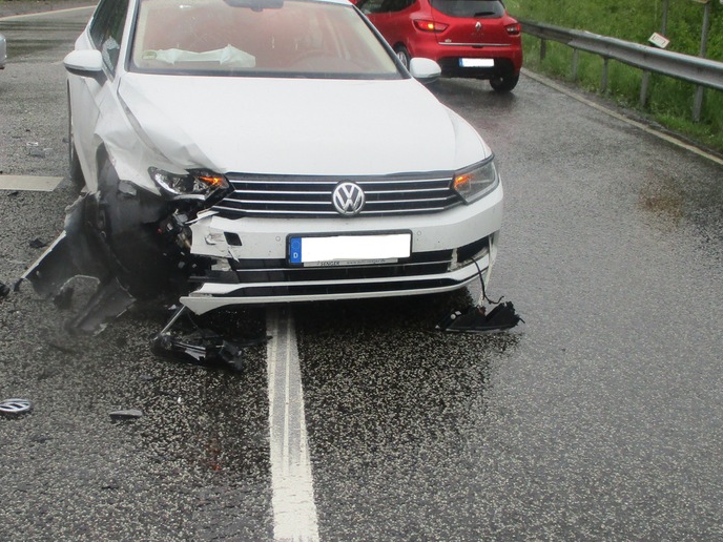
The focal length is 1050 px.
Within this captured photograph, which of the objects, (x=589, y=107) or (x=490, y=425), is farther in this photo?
(x=589, y=107)

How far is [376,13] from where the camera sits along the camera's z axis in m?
17.5

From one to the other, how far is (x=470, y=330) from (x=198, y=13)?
2909mm

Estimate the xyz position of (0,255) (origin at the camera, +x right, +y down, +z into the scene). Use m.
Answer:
(-2.22, -0.09, 6.34)

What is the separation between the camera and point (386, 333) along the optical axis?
5.37 m

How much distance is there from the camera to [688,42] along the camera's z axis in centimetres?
2890

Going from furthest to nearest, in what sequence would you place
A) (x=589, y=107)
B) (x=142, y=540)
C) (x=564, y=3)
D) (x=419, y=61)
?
(x=564, y=3)
(x=589, y=107)
(x=419, y=61)
(x=142, y=540)

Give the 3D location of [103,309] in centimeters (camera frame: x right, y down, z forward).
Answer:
(-131, 19, 527)

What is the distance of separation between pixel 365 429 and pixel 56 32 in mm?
24718

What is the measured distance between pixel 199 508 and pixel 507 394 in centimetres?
165

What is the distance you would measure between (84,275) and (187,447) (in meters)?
1.86

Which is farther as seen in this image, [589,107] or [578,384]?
[589,107]

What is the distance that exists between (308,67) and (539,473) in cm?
345

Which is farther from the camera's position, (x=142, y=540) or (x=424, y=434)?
(x=424, y=434)

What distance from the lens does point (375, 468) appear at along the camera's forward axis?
12.7ft

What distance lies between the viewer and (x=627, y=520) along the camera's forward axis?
3589mm

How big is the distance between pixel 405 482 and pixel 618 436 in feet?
3.22

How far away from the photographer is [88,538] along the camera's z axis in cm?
330

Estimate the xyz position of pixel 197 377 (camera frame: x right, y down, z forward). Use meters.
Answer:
(-0.74, 0.48, 4.68)

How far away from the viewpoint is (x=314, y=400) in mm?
4493

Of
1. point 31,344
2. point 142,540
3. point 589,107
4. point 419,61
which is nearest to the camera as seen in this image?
point 142,540

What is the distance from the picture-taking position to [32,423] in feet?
13.5

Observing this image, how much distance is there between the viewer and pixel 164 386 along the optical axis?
4.55 m
